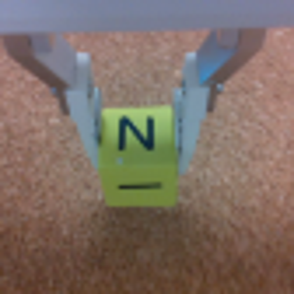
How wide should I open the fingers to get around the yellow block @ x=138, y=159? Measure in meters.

Approximately 0.035 m.

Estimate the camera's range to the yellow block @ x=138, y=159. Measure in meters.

0.168 m from the camera.

